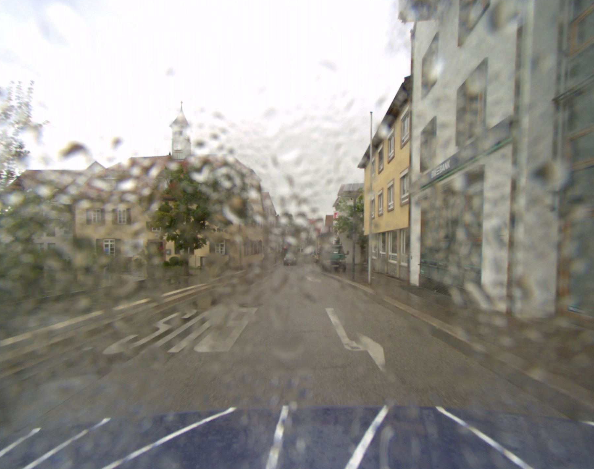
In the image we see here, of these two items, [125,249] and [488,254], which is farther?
[125,249]

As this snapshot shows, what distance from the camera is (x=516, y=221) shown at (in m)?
6.74

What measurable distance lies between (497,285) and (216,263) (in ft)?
79.7

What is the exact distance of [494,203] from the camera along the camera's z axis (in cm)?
770

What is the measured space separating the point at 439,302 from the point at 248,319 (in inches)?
241

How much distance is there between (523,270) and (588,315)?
5.12ft

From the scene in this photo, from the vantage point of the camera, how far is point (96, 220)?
29.0 metres

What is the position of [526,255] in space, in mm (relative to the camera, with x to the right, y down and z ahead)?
(4803, 470, 6443)

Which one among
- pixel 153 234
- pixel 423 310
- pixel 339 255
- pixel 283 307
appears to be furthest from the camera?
pixel 153 234

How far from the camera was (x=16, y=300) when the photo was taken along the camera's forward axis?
8.14m

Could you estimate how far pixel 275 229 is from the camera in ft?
257

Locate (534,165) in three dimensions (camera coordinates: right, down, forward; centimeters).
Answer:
(490, -139, 649)

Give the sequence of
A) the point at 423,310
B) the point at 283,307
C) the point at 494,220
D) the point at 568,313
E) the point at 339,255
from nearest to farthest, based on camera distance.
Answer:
1. the point at 568,313
2. the point at 494,220
3. the point at 423,310
4. the point at 283,307
5. the point at 339,255

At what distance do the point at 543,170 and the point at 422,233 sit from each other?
6872 mm

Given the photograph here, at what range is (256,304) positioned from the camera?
1004 centimetres

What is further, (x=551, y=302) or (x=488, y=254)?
(x=488, y=254)

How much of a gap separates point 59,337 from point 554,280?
33.3ft

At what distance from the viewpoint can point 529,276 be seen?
21.1 ft

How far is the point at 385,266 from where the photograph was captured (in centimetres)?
2139

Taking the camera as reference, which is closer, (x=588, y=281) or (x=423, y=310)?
(x=588, y=281)

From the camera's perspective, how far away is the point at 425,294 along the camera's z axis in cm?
1130

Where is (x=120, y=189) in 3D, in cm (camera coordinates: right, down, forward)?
(-1793, -443, 2996)

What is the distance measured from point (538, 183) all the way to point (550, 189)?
0.27m
